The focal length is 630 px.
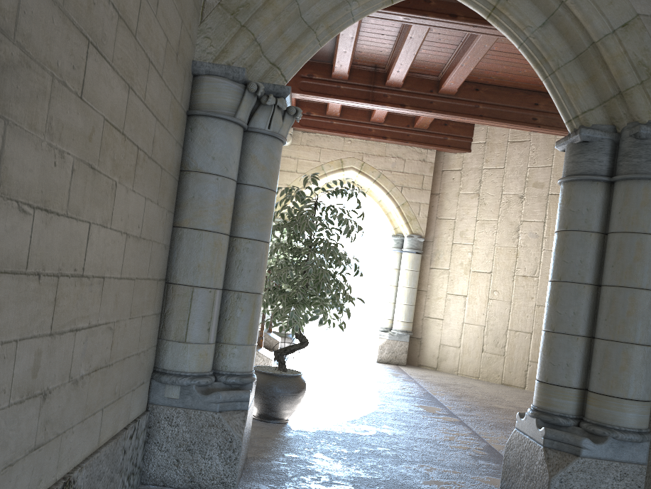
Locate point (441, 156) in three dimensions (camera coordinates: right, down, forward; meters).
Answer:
(1.60, -1.21, 8.76)

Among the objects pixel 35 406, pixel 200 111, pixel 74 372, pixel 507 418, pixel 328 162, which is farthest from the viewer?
pixel 328 162

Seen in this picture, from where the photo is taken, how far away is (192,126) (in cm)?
261

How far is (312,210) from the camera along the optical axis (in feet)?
12.7

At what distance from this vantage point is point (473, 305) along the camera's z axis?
8091 mm

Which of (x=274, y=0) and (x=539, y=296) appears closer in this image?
(x=274, y=0)

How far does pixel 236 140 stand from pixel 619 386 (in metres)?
1.91

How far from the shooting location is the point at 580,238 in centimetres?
281

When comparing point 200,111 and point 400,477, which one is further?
point 400,477

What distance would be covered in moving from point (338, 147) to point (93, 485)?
7040 mm

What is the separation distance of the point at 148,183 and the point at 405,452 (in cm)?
229

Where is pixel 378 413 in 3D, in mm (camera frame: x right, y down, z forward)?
(399, 1281, 4711)

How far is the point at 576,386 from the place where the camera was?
2747 mm

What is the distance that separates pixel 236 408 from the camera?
2602mm

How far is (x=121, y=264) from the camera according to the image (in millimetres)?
1934

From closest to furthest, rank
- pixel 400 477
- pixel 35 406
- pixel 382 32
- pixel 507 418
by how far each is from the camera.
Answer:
pixel 35 406 < pixel 400 477 < pixel 507 418 < pixel 382 32

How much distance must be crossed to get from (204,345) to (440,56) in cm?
475

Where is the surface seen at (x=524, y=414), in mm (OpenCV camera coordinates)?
(970, 826, 3024)

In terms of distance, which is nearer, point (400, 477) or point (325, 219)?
point (400, 477)

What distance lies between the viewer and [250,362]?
2776 millimetres

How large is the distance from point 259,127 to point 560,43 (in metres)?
1.40

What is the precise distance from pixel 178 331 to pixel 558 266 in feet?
5.60

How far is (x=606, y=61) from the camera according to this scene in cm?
275
